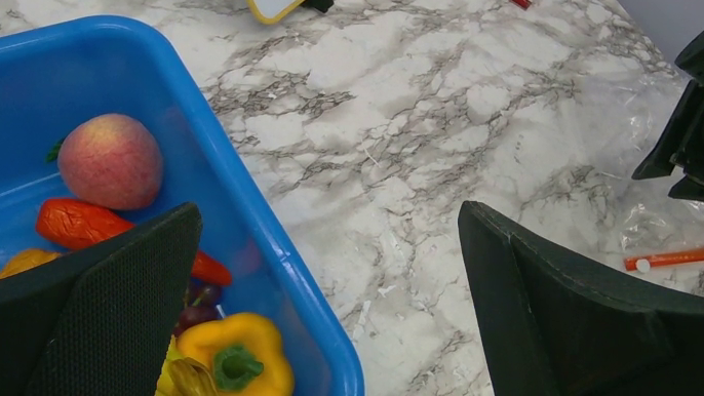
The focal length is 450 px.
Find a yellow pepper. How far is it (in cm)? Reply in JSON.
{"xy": [236, 344], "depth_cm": 27.1}
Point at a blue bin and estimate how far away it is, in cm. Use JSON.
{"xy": [6, 90], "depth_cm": 28.5}
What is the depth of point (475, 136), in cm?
51.2
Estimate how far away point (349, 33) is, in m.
0.536
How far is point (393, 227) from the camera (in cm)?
42.7
